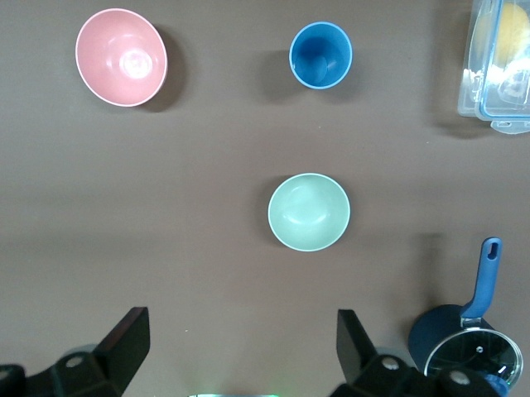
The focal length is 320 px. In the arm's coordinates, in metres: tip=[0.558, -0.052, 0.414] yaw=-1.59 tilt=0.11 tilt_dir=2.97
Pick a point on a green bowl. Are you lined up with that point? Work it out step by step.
Green bowl: pixel (310, 204)
Where the gripper would land: (262, 182)
Offset right in the picture ≈ 0.085 m
Offset up in the picture ≈ -0.041 m
Picture right, in the arm's axes = (cos(yaw), sin(yaw)) = (cos(-1.59), sin(-1.59)) = (-0.019, -1.000)
Picture up, in the arm's axes = (-sin(yaw), cos(yaw)) = (1.000, -0.019)
Move = offset right * picture right + offset up * picture up = 0.085 * (-0.019, -1.000) + (-0.041) * (1.000, -0.019) = (-0.043, -0.084) m
New position = tip + move = (0.558, -0.052) + (-0.043, -0.084) = (0.515, -0.136) m
Distance to move = sqrt((-0.043)^2 + (-0.084)^2) = 0.094 m
Lined up (within 0.02 m)? 0.094 >= 0.02, so no
